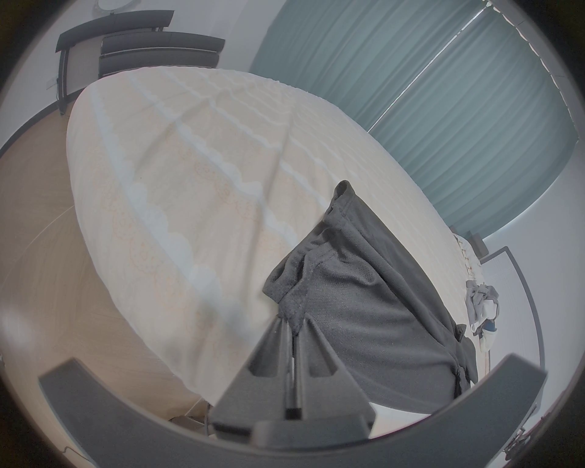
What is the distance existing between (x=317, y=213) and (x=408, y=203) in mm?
436

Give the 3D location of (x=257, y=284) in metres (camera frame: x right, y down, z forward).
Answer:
(-0.023, 0.033, 0.101)

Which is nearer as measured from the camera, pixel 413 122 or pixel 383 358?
pixel 383 358

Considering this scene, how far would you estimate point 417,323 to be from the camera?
0.149 meters

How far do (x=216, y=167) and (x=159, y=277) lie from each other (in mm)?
102

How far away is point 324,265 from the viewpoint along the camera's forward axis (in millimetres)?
126

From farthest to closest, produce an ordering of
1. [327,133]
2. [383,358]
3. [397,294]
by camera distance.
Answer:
1. [327,133]
2. [397,294]
3. [383,358]

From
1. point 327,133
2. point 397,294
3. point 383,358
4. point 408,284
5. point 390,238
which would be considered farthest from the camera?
point 327,133

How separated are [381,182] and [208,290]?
43.0 cm

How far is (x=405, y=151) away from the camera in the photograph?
3.867ft

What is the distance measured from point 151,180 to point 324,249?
152mm

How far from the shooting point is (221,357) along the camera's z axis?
7.1 cm

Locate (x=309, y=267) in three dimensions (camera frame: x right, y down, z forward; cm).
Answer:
(1.3, 2.5, 11.8)

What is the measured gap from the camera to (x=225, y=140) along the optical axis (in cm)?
15.3

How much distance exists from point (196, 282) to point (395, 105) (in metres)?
1.789

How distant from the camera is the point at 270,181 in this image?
154 millimetres

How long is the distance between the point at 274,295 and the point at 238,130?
19.7 cm

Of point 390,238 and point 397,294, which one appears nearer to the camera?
point 397,294

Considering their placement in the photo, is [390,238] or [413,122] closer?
[390,238]

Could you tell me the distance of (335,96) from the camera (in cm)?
122.7

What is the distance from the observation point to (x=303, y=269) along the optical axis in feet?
0.370

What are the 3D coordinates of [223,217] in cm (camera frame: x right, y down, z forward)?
(-5.0, -1.3, 11.1)

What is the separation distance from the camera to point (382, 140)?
124.8cm
